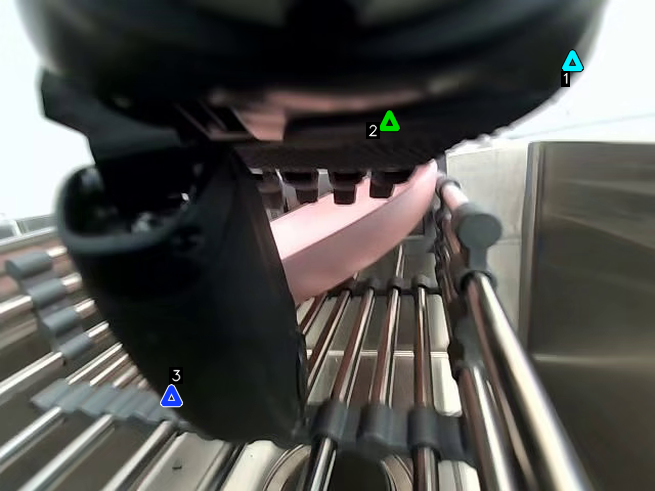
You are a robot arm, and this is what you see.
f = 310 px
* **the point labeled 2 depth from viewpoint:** 0.051m.
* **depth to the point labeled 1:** 0.046m.
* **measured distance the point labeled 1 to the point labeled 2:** 0.029m.
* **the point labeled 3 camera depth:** 0.061m.
